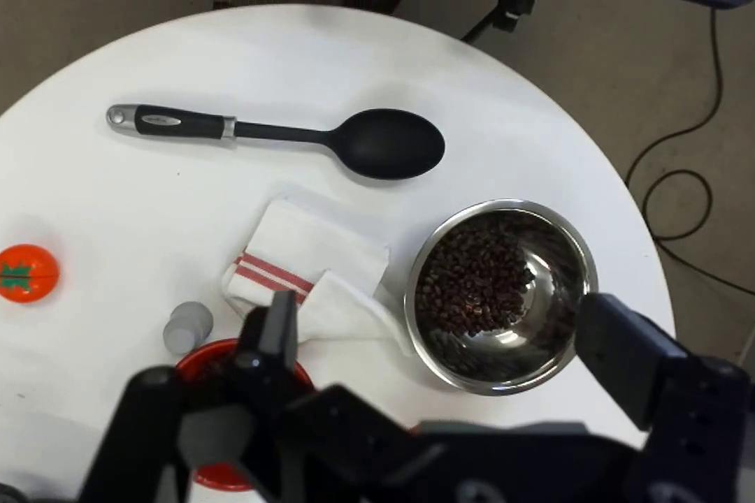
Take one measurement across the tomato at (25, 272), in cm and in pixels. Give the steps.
Physical span ≈ 6.0 cm
Opposite edges: (25, 244), (25, 303)
Span in the image = 303 − 244 = 59 px
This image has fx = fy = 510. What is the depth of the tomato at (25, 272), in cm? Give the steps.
Depth = focal length × physical span / span in the image = 510 × 6.0 / 59 = 51.9 cm
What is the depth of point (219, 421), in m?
0.11
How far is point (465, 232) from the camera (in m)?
0.52
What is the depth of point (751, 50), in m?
1.32
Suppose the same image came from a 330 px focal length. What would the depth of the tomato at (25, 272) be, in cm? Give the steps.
Depth = focal length × physical span / span in the image = 330 × 6.0 / 59 = 33.6 cm
